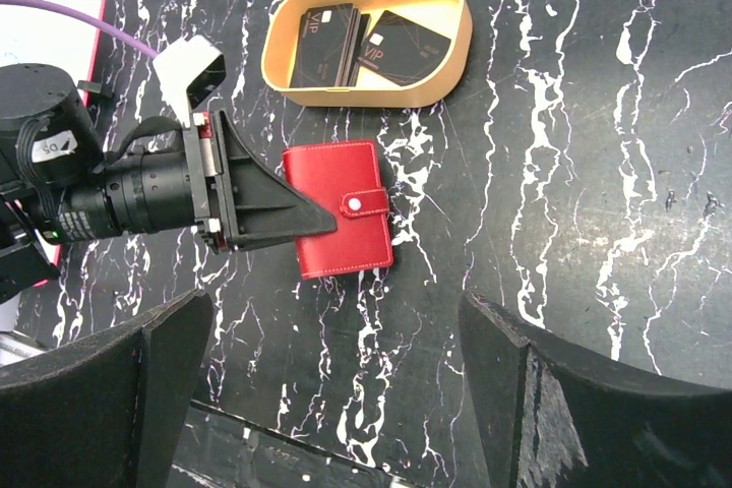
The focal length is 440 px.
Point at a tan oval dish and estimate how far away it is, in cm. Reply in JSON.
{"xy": [367, 96], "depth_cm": 37.2}
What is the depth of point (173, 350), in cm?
11.8
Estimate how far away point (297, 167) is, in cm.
34.5
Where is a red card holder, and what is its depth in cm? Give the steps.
Location: (330, 170)
Edges: (329, 143), (349, 272)
Apparent size = √((349 - 329)² + (272 - 143)²) = 131 px
Real size ≈ 10.4 cm
Distance = focal length · real size / apparent size = 440 · 10.4 / 131 = 34.9 cm
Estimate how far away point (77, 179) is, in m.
0.288
